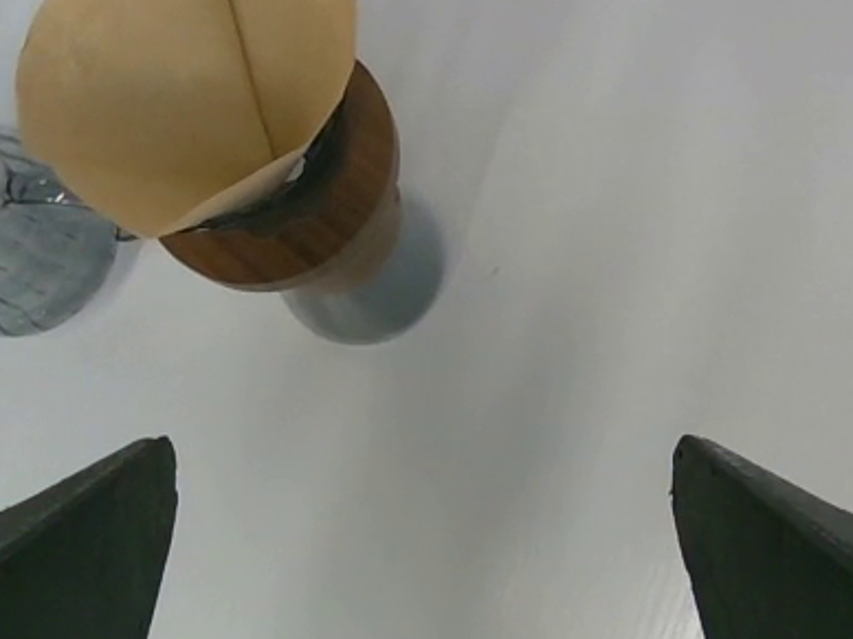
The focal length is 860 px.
Input: What is the depth gap between the gripper fingertips and the brown coffee filter seen at <185, 62>, along the approach direction only? (in mm) Digits only.
Output: 174
Input: how far sideways is the brown coffee filter seen at <185, 62> from the tool tip
(in mm)
Output: left 79
